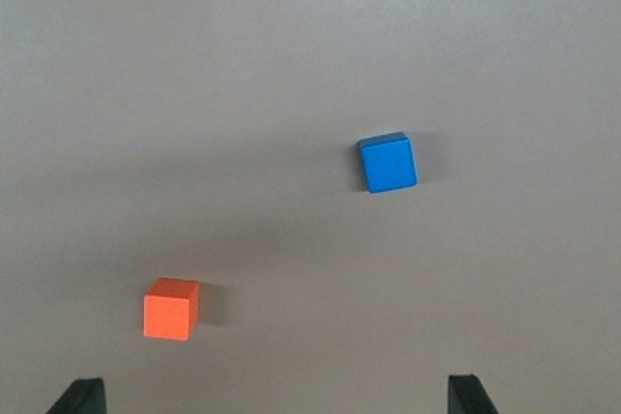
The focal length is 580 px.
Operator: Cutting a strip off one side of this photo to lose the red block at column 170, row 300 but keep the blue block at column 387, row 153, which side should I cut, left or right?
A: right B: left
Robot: B
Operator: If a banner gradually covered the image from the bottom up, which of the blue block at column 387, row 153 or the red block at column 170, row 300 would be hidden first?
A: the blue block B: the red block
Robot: B
